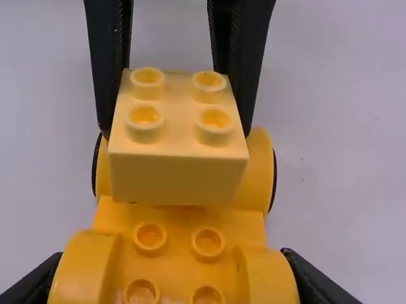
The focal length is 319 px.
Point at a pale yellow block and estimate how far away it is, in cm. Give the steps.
Location: (179, 174)
Endpoints: (111, 133), (245, 141)
Span in the image = sqrt((245 - 111)^2 + (141 - 133)^2) = 134 px
True span: about 3.4 cm
Distance from the camera = focal length * true span / span in the image = 319 * 3.4 / 134 = 8.1 cm
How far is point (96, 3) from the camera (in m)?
0.08
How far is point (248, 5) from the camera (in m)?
0.09
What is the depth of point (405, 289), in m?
0.11
